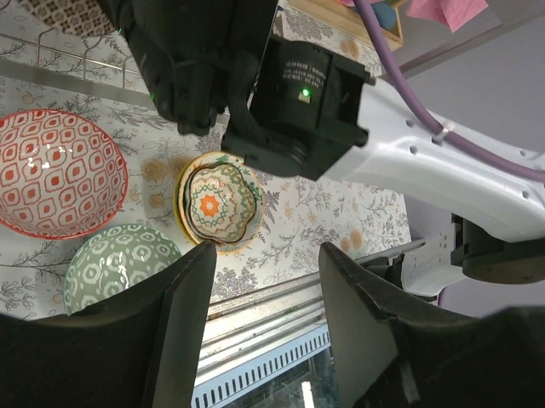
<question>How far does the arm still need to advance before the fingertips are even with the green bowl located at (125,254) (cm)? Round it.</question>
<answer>10 cm forward.</answer>
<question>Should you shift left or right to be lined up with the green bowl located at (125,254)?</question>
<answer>Left, that's it.</answer>
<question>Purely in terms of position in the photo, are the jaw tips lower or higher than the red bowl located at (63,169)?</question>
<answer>The jaw tips are lower in the photo.</answer>
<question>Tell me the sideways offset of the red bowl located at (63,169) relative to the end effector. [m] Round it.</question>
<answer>Probably 0.21 m left.</answer>
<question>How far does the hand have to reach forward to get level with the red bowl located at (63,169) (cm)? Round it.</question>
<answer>16 cm in the pointing direction.</answer>
